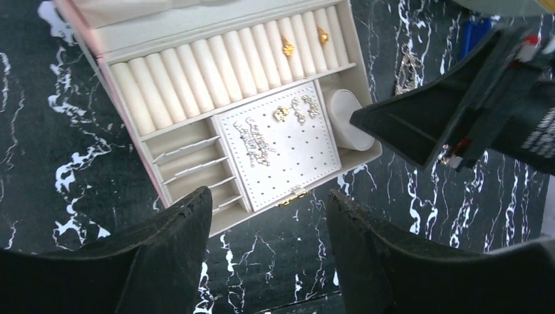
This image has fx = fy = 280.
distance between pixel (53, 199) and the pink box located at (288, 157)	237 mm
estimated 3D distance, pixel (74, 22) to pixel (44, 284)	186 mm
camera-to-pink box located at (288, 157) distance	277 mm
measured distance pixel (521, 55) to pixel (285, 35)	178 mm
